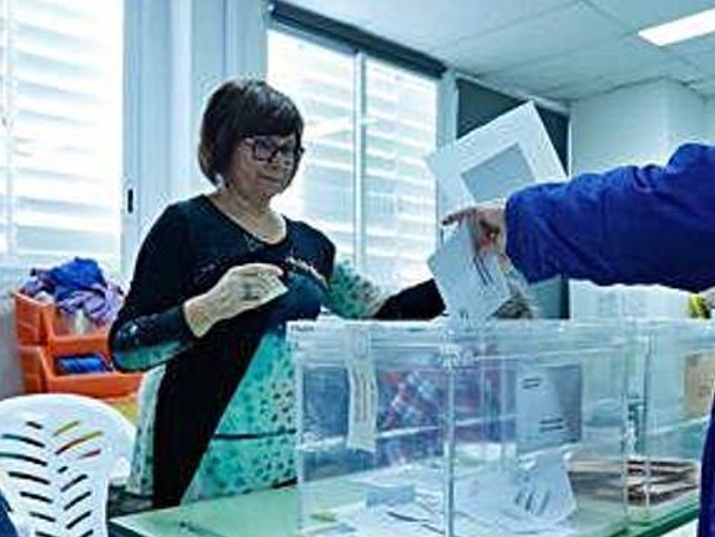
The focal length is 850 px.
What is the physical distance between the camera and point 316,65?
4.19 metres

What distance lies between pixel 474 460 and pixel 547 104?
4771 millimetres

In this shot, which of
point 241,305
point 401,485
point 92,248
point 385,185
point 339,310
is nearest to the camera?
point 401,485

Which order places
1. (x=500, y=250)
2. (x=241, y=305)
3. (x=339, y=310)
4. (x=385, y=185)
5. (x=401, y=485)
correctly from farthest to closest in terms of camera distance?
(x=385, y=185) → (x=339, y=310) → (x=241, y=305) → (x=401, y=485) → (x=500, y=250)

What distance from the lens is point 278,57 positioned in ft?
13.2

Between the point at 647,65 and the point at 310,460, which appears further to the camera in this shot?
the point at 647,65

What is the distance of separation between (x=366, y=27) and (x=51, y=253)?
1950mm

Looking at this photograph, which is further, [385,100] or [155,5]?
[385,100]

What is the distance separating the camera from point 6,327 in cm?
300

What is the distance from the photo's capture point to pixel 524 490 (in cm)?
111

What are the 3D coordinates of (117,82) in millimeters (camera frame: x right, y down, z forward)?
(-968, -752, 3449)

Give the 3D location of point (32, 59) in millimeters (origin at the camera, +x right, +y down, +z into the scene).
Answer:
(-1197, -773, 3158)

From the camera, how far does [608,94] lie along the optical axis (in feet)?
17.6

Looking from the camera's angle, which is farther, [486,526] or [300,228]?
[300,228]

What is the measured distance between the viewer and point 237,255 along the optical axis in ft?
4.95

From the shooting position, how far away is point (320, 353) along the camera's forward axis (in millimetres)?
1159

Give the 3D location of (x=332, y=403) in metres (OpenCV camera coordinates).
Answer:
(-0.03, 0.19, 1.18)

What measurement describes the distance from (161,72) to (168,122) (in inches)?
8.2

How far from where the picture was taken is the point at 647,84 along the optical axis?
5171 mm

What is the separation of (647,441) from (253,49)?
9.17 ft

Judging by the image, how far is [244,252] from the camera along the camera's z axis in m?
1.51

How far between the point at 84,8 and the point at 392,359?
2.79 meters

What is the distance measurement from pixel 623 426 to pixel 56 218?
253 centimetres
